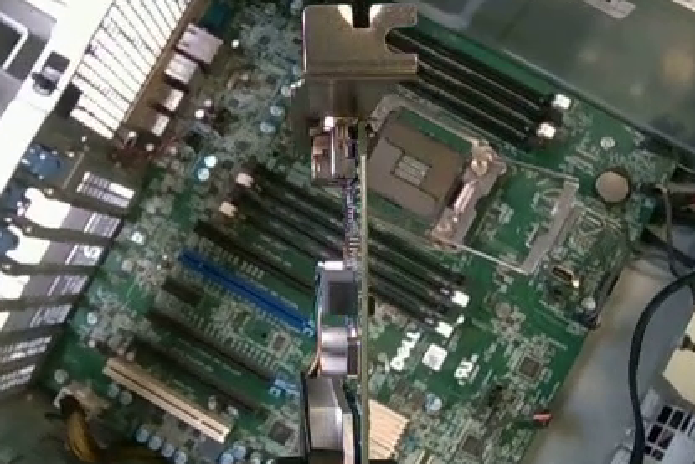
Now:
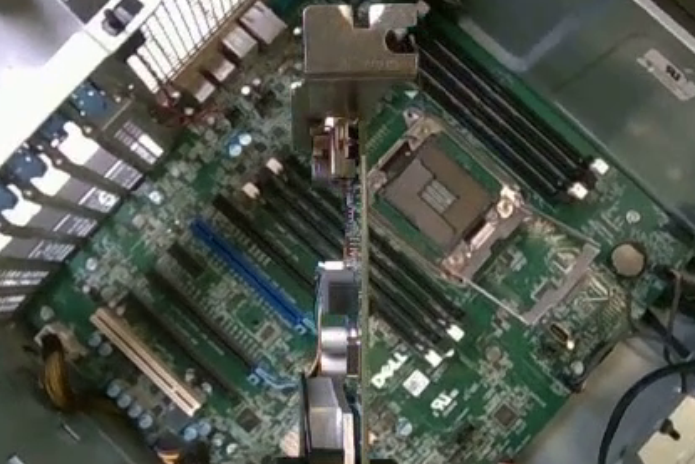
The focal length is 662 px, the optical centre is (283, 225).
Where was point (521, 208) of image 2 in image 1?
[495, 161]
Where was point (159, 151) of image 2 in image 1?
[130, 193]
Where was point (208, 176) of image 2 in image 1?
[184, 205]
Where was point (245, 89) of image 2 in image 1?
[199, 113]
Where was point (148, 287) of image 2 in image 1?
[151, 327]
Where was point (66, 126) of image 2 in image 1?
[27, 193]
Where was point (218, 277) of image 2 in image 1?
[217, 300]
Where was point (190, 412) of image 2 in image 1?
[221, 439]
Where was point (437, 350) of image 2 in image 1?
[447, 320]
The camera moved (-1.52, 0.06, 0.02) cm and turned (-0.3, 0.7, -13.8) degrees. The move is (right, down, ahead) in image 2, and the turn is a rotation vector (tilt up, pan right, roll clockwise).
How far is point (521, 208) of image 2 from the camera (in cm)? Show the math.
Same point in image 1: (495, 161)
Lens distortion: small
With the camera's turn undone = (495, 161) rotated by (0.3, -0.7, 13.8) degrees = (496, 209)
Shift in x = 496 − 521 = -25 px
Pixels from centre = 496 − 283 = 213 px
Depth = (focal length × move right − pixels from centre × move ahead) / shift = (662 × (-1.52) − 213 × 0.02) / (-25) = (-1006.24 − 4.26) / (-25) = -1010.5 / (-25) = 40.4 cm
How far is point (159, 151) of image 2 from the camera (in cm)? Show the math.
Same point in image 1: (130, 193)
Lens distortion: small
With the camera's turn undone = (130, 193) rotated by (0.3, -0.7, 13.8) degrees = (134, 153)
Shift in x = 134 − 159 = -25 px
Pixels from centre = 134 − 283 = -149 px
Depth = (focal length × move right − pixels from centre × move ahead) / shift = (662 × (-1.52) − (-149) × 0.02) / (-25) = (-1006.24 − (-2.98)) / (-25) = -1003.26 / (-25) = 40.1 cm
